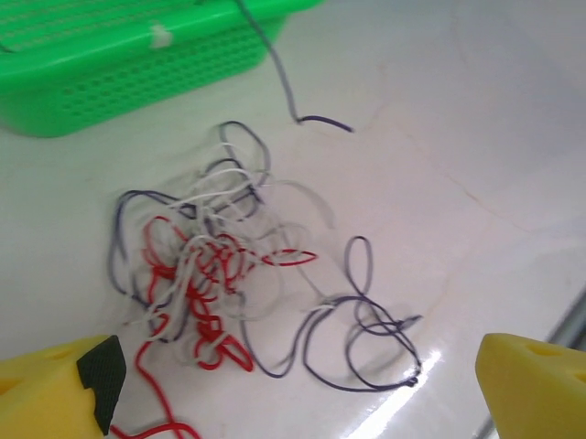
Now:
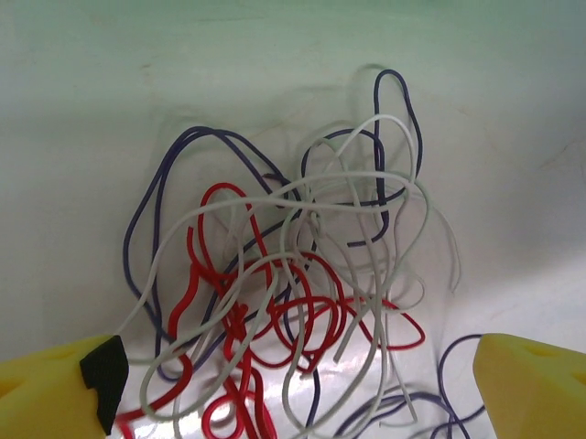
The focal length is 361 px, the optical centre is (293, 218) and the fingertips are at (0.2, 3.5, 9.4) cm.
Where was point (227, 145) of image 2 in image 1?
[151, 198]
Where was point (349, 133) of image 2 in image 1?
[218, 164]
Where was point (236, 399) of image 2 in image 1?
[209, 336]
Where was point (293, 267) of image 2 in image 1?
[211, 246]
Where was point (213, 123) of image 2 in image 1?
[137, 188]
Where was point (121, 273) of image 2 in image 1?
[110, 286]
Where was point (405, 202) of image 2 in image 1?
[273, 186]
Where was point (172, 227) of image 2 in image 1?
[132, 251]
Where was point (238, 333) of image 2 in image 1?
[194, 295]
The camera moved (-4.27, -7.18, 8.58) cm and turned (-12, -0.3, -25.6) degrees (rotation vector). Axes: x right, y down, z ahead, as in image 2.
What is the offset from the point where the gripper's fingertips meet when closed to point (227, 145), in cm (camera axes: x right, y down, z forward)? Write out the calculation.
Same point in image 1: (151, 198)
Lens distortion: small
Without the rotation = (151, 198) rotated by (12, 0.3, 25.6) degrees = (187, 60)
Shift in y = 60 - 145 = -85 px
Pixels from centre = 60 - 218 = -158 px
Depth = (focal length * move down - pixels from centre * move ahead) / shift = (361 * (-7.18) - (-158) * 8.58) / (-85) = (-2591.98 - (-1355.64)) / (-85) = -1236.34 / (-85) = 14.5 cm
Right of the camera = (x - centre x) * depth / focal length = (227 - 293) * 14.5 / 361 = -2.7 cm
Down from the camera = (y - centre y) * depth / focal length = (145 - 218) * 14.5 / 361 = -2.9 cm
Offset = (right, down, depth) - fingertips = (-2.7, -2.9, 14.5) - (0.2, 3.5, 9.4) = (-2.9, -6.4, 5.1) cm
Between the fingers? no
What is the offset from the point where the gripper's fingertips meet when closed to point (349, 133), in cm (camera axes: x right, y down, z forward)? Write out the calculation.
Same point in image 1: (218, 164)
Lens distortion: small
Without the rotation = (218, 164) rotated by (12, 0.3, 25.6) degrees = (265, 56)
Shift in x = 265 - 349 = -84 px
Pixels from centre = 265 - 293 = -28 px
Depth = (focal length * move right - pixels from centre * move ahead) / shift = (361 * (-4.27) - (-28) * 8.58) / (-84) = (-1541.47 - (-240.24)) / (-84) = -1301.23 / (-84) = 15.5 cm
Right of the camera = (x - centre x) * depth / focal length = (349 - 293) * 15.5 / 361 = 2.4 cm
Down from the camera = (y - centre y) * depth / focal length = (133 - 218) * 15.5 / 361 = -3.6 cm
Offset = (right, down, depth) - fingertips = (2.4, -3.6, 15.5) - (0.2, 3.5, 9.4) = (2.2, -7.1, 6.1) cm
Between the fingers? no
